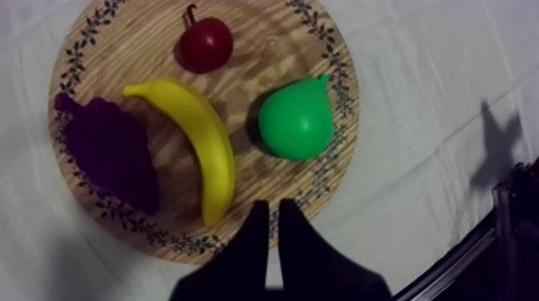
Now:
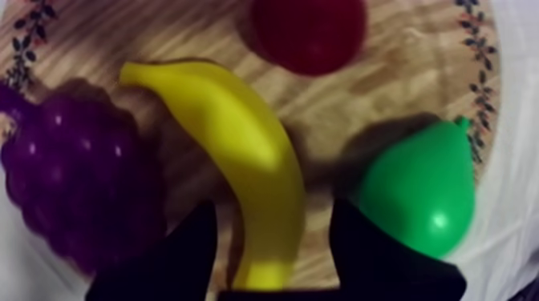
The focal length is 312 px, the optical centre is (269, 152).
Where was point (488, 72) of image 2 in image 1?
[332, 44]
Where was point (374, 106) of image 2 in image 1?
[260, 84]
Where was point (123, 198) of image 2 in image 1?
[130, 141]
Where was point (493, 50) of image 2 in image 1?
[332, 30]
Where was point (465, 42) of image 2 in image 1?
[309, 32]
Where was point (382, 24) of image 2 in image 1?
[253, 39]
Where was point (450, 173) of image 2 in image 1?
[300, 95]
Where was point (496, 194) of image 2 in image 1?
[389, 126]
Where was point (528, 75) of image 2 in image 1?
[381, 38]
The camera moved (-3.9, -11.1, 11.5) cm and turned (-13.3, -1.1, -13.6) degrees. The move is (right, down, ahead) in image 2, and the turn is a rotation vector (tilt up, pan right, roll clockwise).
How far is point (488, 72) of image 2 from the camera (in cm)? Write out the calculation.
Match in image 1: (332, 44)
Lens distortion: too large to triangulate
Depth: about 16.6 cm
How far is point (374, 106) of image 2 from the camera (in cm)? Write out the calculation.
Match in image 1: (260, 84)
Lens distortion: small
Without the rotation = (260, 84) rotated by (13.3, 1.1, 13.6) degrees = (292, 4)
Shift in y = 4 - 106 = -102 px
Pixels from centre = 4 - 152 = -148 px
Depth = (focal length * move down - pixels from centre * move ahead) / shift = (312 * (-11.1) - (-148) * 11.5) / (-102) = (-3463.2 - (-1702)) / (-102) = -1761.2 / (-102) = 17.3 cm
